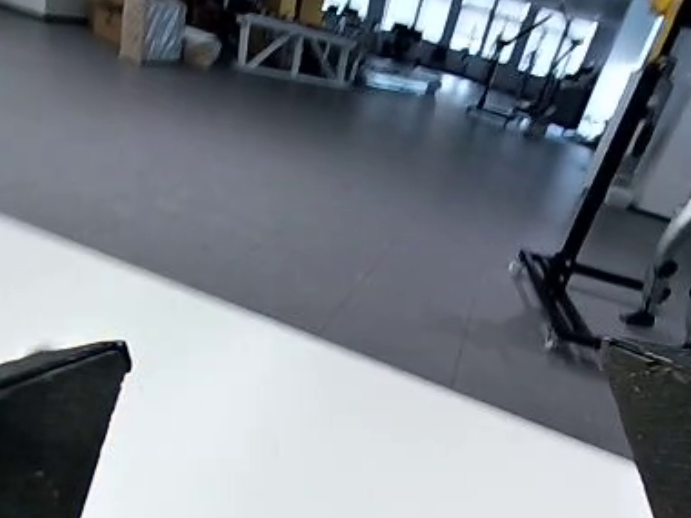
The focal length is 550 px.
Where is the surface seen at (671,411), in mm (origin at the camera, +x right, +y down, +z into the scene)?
(46, 22, 76)

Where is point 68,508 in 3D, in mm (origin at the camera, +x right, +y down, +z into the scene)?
(-40, 36, 76)

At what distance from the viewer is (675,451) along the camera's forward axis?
0.074 meters

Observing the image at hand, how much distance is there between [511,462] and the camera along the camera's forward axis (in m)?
0.366

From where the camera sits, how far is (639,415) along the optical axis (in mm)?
84

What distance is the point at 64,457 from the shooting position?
0.250 feet

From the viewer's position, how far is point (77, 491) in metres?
0.079

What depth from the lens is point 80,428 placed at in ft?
0.261

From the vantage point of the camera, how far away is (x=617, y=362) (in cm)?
9.2

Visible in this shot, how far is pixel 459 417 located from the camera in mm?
398

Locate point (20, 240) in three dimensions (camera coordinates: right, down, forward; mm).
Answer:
(-277, -14, 482)

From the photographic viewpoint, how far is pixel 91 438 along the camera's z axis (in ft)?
0.270
